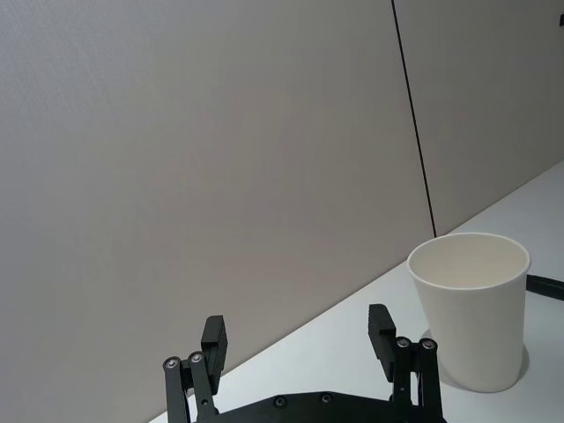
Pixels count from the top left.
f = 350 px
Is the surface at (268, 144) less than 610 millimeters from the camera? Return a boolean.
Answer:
True
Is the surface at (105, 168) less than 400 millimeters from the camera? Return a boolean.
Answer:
True
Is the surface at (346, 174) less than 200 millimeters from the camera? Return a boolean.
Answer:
False
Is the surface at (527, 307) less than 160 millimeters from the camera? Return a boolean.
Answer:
False
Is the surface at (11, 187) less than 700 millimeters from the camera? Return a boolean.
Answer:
True
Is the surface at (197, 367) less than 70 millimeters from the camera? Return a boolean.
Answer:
False
